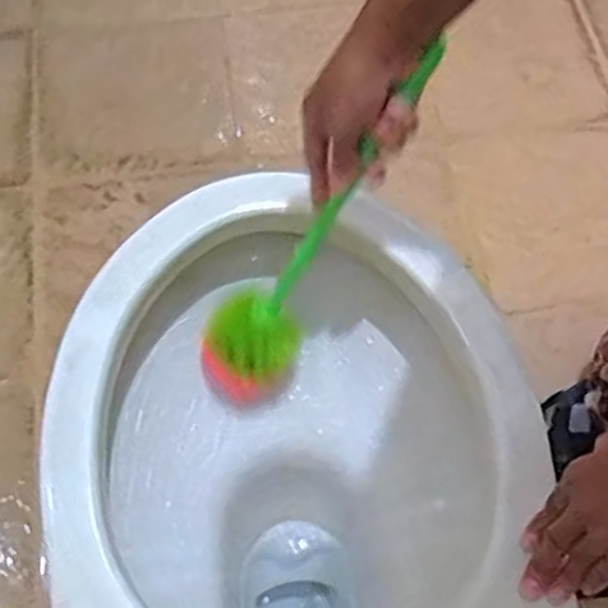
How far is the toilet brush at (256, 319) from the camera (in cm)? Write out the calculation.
Opposite edges: (440, 34), (263, 401)
Physical size across the view ≈ 31.4 cm
Apparent size = √((440 - 263)² + (401 - 34)²) = 407 px
Focal length ≈ 750 px
Depth = focal length · physical size / apparent size = 750 · 31.4 / 407 = 57.9 cm
